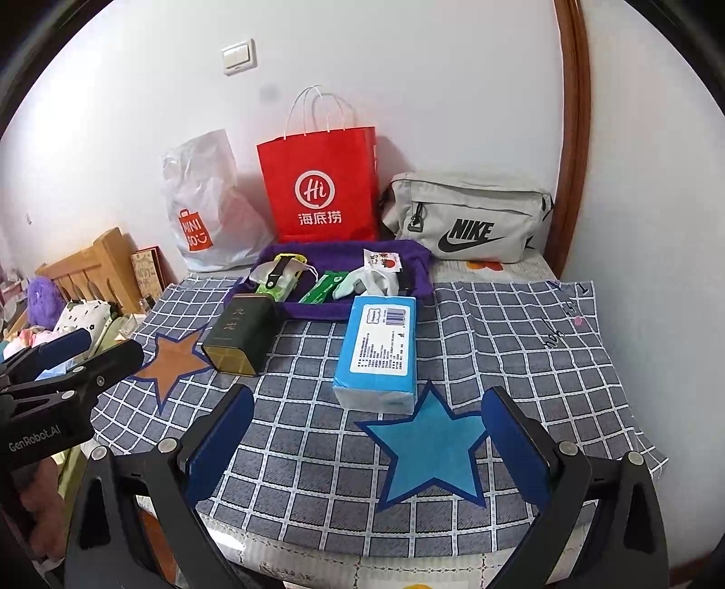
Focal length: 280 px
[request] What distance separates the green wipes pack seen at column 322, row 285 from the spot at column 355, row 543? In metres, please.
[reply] My estimate is 0.420 m.
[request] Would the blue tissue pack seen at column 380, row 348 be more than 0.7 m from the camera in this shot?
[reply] No.
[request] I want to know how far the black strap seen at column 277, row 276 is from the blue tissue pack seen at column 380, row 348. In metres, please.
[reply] Looks like 0.252 m.
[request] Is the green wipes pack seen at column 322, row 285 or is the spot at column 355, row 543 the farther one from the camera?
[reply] It's the green wipes pack seen at column 322, row 285.
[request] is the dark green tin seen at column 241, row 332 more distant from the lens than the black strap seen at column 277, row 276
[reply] No.
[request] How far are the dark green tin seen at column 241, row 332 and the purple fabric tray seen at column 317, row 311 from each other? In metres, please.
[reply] Approximately 0.128 m.
